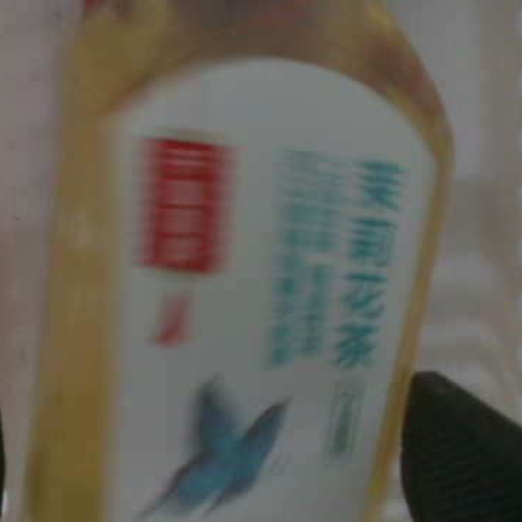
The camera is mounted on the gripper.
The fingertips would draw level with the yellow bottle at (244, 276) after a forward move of 1 cm.
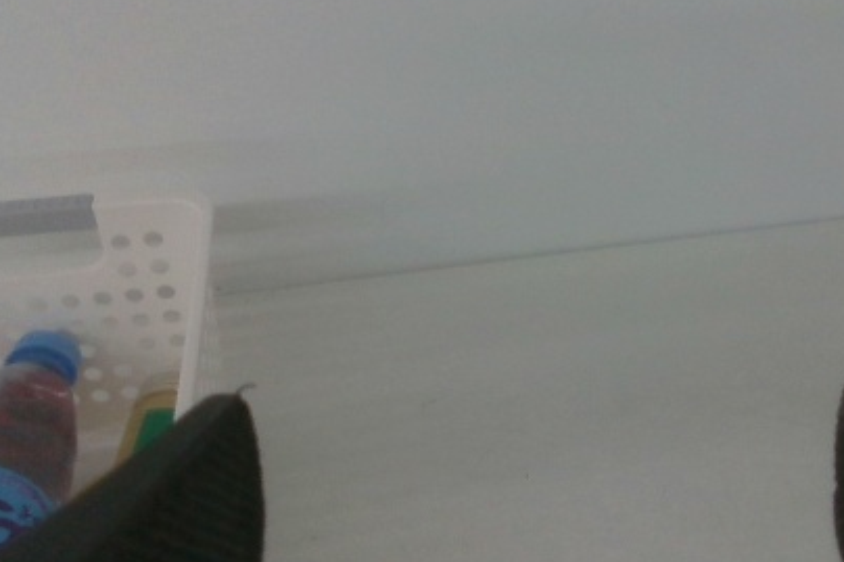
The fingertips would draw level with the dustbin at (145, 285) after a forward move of 34 cm.
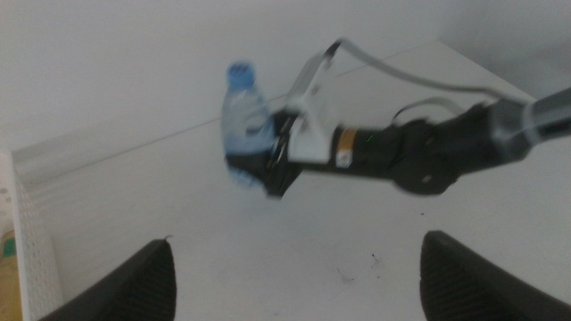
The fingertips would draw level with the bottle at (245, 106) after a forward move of 35 cm.
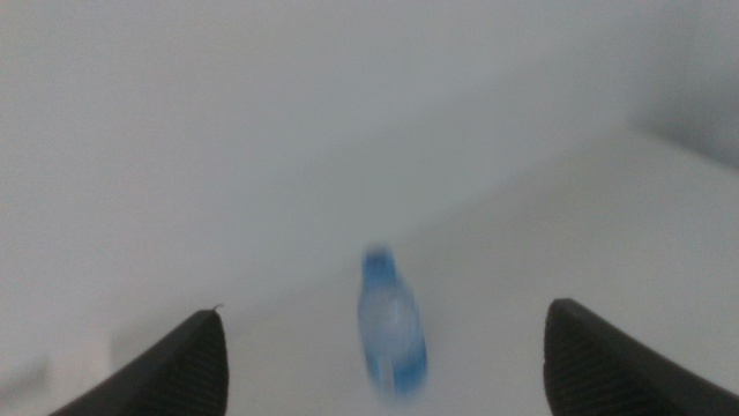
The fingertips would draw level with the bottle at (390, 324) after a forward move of 32 cm.
